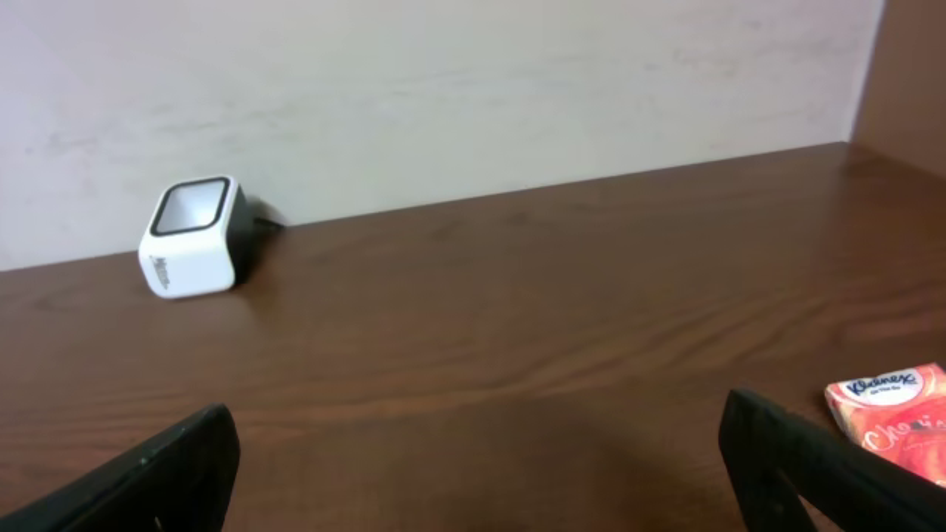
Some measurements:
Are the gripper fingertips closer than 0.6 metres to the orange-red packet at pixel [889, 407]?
Yes.
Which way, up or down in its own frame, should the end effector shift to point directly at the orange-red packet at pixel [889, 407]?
Down.
